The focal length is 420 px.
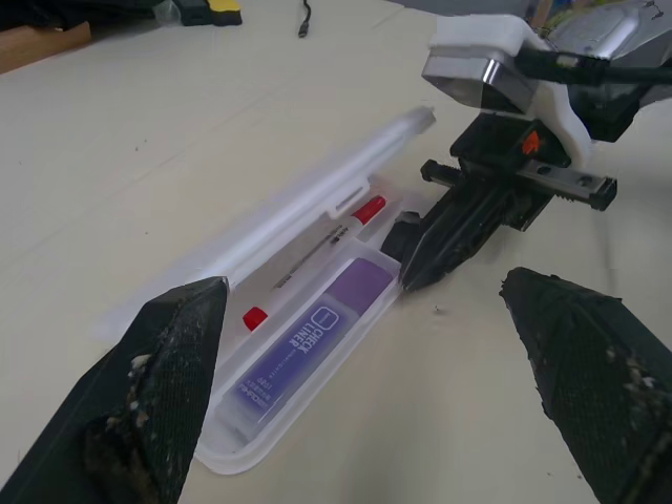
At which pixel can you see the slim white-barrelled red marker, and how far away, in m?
(316, 253), 0.258 m

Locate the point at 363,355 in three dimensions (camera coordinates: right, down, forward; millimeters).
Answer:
(14, 51, 216)

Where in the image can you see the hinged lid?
(316, 201)

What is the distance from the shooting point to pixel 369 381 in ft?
0.68

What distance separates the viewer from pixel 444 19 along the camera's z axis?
7.13 inches

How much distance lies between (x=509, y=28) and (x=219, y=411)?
0.658 feet

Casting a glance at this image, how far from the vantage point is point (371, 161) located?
0.715 feet

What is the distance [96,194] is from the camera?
0.29 metres

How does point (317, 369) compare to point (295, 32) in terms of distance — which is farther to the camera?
point (295, 32)

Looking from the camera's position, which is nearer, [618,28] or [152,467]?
[152,467]

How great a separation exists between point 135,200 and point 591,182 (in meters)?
0.27

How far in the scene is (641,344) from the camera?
65 mm

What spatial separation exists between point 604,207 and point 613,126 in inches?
2.44

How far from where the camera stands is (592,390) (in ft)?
0.23

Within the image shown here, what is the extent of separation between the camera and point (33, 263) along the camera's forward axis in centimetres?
24.5

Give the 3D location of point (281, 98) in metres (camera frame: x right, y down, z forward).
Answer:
(-0.053, -0.154, 0.405)

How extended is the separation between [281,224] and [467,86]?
99 mm

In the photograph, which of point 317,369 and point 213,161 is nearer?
point 317,369

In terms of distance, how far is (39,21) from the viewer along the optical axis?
0.42 metres
